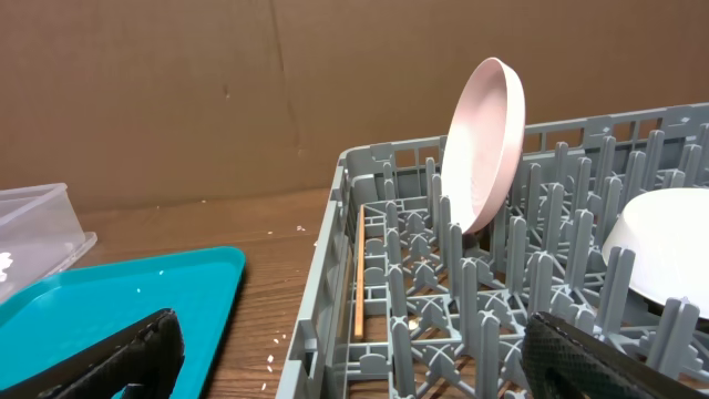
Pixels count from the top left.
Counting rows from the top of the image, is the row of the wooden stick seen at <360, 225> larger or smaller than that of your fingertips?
The row number is smaller for the wooden stick seen at <360, 225>.
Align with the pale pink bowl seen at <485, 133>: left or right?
right
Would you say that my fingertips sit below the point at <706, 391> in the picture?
No.
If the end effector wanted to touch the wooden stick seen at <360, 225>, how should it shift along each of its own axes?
Shift 1 centimetre right, 15 centimetres down and 33 centimetres forward.
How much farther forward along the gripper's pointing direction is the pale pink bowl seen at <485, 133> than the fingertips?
Something like 33 centimetres.
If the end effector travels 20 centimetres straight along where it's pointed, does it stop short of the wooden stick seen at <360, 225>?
yes
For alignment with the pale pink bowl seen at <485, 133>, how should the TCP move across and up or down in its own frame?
Move 15 centimetres right and 3 centimetres down.
